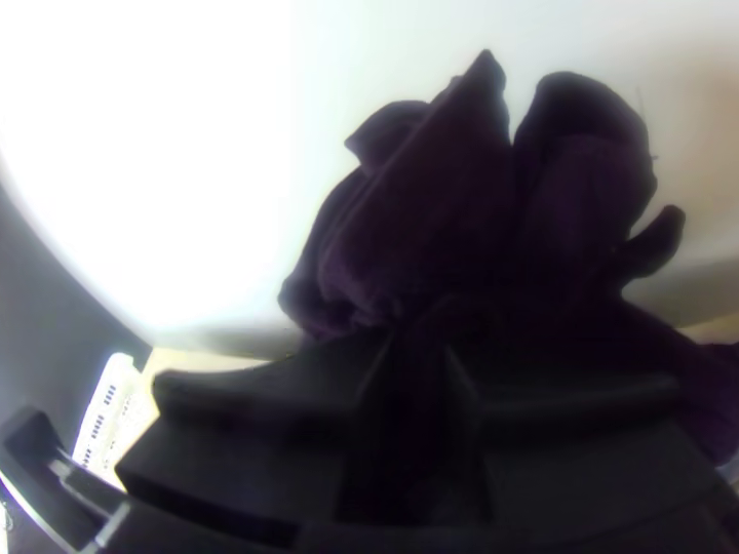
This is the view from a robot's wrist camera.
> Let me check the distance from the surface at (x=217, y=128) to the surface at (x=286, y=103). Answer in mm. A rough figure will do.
106
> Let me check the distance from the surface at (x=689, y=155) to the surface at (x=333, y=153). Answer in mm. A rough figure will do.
365
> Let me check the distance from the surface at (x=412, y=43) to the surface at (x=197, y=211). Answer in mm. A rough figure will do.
394
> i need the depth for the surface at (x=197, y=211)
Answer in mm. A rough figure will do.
482
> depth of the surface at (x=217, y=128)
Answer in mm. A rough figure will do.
353
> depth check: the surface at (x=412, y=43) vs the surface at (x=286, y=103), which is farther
surface at (x=286, y=103)
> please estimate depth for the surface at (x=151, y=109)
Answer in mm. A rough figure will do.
353
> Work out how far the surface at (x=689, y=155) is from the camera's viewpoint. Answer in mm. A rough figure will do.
218
